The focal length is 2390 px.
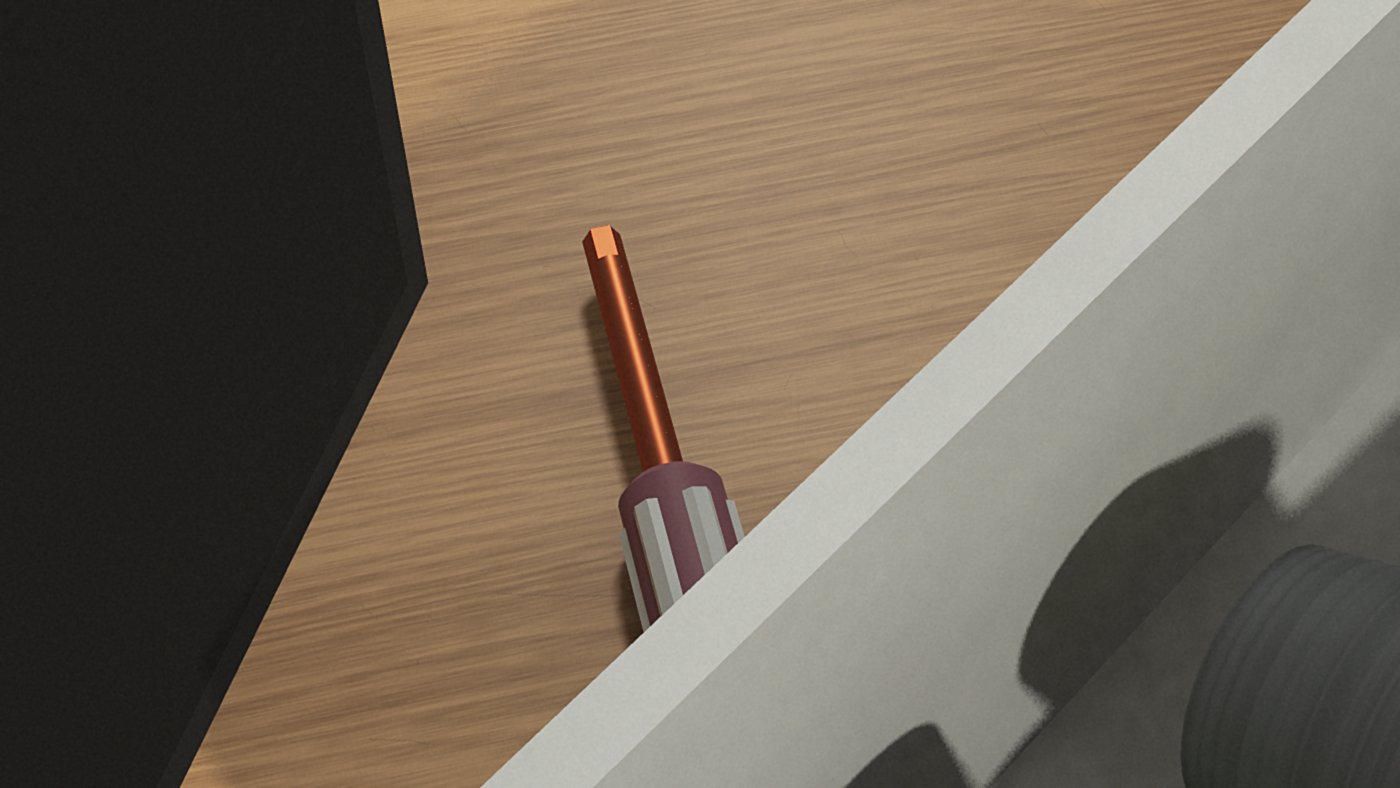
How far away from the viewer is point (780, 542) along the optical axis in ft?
1.152

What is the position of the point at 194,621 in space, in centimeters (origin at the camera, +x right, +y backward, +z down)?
(-8.5, -40.4, 3.8)

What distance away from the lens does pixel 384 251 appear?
45.0 centimetres

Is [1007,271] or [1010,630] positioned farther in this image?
[1007,271]

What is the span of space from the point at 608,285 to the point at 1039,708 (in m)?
0.148

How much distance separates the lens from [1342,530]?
546 millimetres

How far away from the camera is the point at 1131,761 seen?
0.514m

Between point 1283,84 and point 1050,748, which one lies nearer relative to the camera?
point 1283,84

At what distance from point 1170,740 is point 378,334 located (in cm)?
19.4

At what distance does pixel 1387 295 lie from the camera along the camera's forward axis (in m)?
0.536

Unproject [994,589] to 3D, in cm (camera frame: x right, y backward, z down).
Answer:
(5.3, -42.6, 3.5)

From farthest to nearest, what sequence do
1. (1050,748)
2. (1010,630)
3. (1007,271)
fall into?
1. (1007,271)
2. (1050,748)
3. (1010,630)

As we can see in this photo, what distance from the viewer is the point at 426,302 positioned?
0.593 meters

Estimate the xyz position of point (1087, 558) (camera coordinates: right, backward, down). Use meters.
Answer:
(0.075, -0.464, 0.032)

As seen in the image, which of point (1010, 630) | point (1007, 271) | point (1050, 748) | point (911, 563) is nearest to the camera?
point (911, 563)

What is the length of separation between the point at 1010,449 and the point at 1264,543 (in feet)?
0.584

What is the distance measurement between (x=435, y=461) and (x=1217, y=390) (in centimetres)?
19.1

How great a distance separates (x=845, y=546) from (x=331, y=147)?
0.122 m

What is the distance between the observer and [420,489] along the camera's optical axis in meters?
0.561

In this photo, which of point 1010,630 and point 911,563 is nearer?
point 911,563

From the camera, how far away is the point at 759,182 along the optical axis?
61.3cm

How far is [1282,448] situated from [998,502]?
0.166 m

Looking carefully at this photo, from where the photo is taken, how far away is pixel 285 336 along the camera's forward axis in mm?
412
